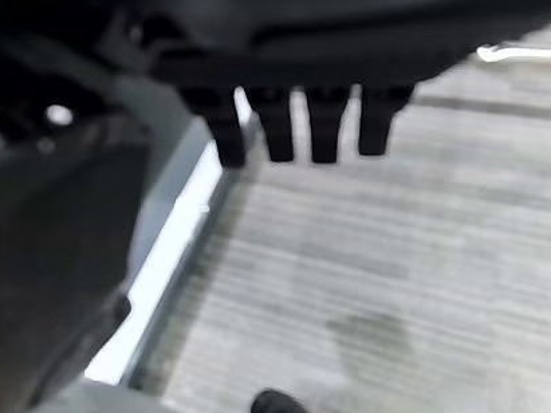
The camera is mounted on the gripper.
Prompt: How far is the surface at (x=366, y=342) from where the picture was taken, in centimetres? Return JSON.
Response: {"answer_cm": 59.0}

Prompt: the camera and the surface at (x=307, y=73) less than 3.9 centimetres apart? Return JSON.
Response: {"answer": false}

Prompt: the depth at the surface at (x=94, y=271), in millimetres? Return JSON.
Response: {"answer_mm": 75}

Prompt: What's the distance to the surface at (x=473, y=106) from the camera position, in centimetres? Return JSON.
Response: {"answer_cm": 73.0}

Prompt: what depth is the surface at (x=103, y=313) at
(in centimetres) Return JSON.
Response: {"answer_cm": 9.0}

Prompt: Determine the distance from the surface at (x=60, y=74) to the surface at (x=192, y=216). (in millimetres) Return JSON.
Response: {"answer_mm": 542}

